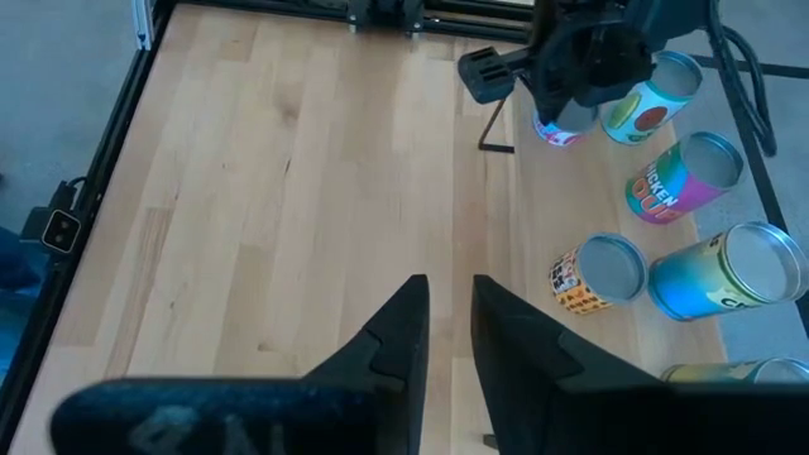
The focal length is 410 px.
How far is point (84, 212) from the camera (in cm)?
52.0
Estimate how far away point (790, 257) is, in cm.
32.7
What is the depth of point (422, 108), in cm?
64.8
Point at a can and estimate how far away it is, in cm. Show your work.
Position in the image: (737, 272)
Edges: (719, 234), (734, 309)
Apparent size = sqrt((734 - 719)^2 + (309 - 234)^2) = 76 px
True size ≈ 6.4 cm
Depth = focal length * true size / apparent size = 410 * 6.4 / 76 = 34.5 cm
